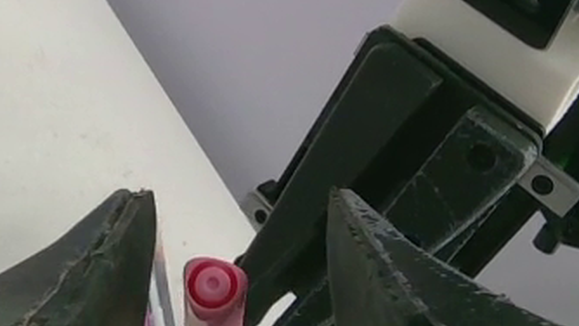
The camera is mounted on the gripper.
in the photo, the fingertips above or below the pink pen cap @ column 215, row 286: above
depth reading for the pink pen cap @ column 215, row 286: 13.0 centimetres
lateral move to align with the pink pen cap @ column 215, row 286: left by 0.4 centimetres
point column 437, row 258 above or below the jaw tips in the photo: below
